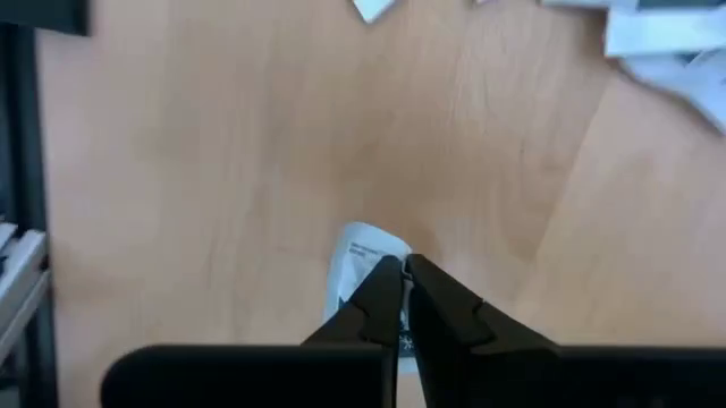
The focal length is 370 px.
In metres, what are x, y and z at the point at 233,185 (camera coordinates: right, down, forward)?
(-0.048, -0.007, 0.133)

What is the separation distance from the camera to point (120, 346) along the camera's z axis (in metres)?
0.159

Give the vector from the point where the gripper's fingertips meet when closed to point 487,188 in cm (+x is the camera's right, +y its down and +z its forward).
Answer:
(3.1, -2.4, 1.5)

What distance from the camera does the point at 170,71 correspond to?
0.401 feet

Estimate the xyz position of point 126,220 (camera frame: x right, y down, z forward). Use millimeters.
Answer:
(-92, 6, 141)

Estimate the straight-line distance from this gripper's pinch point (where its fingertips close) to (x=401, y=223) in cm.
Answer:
2.5

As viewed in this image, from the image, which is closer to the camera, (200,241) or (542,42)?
(542,42)

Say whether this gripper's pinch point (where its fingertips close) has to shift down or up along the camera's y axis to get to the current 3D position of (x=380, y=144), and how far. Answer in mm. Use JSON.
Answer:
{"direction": "up", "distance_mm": 39}

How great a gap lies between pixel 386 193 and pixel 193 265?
82 millimetres

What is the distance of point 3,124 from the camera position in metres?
0.128

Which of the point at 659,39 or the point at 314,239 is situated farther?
the point at 314,239

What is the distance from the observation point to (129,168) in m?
0.135

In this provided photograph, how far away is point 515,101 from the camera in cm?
11.4

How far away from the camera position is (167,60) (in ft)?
0.398

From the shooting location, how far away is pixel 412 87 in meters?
0.116

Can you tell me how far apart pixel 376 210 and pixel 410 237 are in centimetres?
1.6

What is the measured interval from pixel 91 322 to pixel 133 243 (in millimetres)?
46

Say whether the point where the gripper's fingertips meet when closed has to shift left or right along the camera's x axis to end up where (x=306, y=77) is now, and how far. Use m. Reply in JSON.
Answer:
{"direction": "left", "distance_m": 0.029}

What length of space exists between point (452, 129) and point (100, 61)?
0.121 metres

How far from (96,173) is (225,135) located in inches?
2.14

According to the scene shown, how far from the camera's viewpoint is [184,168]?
5.22 inches

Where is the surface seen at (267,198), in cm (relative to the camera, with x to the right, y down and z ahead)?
(-3.5, -0.2, 13.3)

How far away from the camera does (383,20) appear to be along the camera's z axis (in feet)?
0.365

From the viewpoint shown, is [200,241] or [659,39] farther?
[200,241]
